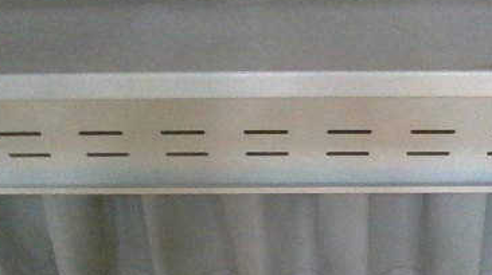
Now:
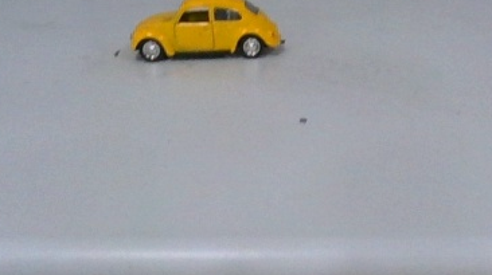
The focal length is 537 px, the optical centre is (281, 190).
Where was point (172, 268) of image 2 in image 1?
moved
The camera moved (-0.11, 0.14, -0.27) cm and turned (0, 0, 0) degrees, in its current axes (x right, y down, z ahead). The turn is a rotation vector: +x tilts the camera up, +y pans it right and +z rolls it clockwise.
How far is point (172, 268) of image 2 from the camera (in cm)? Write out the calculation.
Match in image 1: it moved, so can't triangulate
Estimated depth ≈ 23.7 cm
